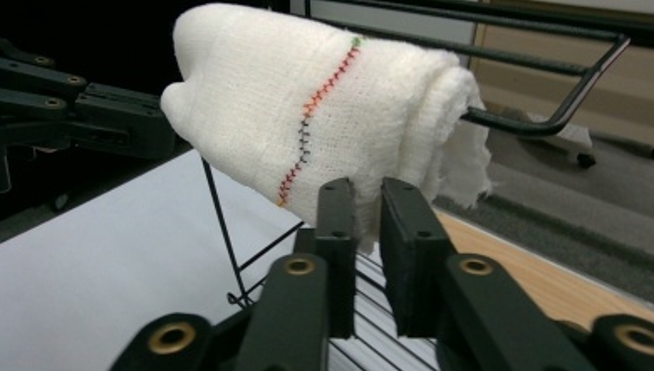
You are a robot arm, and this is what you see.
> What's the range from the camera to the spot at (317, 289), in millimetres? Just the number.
60
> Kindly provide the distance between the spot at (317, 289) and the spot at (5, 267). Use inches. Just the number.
19.7
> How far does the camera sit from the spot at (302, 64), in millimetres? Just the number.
112
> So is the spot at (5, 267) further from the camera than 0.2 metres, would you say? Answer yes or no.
Yes
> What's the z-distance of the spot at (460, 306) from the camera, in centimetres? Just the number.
6.1
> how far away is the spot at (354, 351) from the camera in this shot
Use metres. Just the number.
0.320
